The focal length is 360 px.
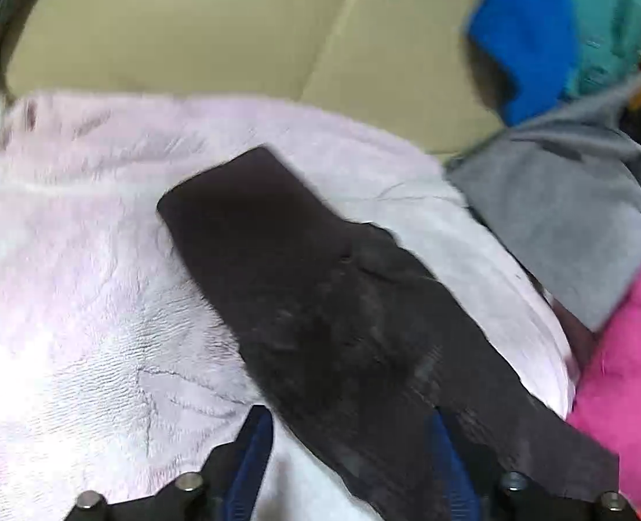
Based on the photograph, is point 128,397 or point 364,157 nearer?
point 128,397

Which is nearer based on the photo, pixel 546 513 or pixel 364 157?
pixel 546 513

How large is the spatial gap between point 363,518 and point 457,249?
8.16 inches

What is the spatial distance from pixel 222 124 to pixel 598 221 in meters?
0.403

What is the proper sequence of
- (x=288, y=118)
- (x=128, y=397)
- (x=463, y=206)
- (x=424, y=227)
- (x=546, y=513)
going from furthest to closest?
1. (x=463, y=206)
2. (x=424, y=227)
3. (x=288, y=118)
4. (x=128, y=397)
5. (x=546, y=513)

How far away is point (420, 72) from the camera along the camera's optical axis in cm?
24.1

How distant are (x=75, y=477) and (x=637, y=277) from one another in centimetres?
54.1

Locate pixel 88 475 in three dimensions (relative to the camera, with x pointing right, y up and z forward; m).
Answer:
(-0.088, -0.073, 0.092)

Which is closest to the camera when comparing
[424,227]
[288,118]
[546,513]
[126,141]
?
[546,513]

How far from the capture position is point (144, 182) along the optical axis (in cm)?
16.2

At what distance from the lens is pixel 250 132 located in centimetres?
18.4

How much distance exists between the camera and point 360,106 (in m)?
0.248

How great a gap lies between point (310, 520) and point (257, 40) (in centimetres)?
23.8

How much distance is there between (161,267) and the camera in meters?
0.153

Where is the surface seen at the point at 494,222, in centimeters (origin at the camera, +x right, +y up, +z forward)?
(16.0, 4.0, 30.2)

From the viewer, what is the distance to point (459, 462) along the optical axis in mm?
74

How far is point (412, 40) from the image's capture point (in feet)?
0.700

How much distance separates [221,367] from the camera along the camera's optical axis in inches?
5.43

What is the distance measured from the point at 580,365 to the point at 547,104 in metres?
0.329

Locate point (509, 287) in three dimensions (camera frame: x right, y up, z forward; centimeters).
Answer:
(17.4, -2.0, 29.7)

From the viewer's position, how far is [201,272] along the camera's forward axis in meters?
0.156

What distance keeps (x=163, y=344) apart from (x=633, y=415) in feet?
1.454
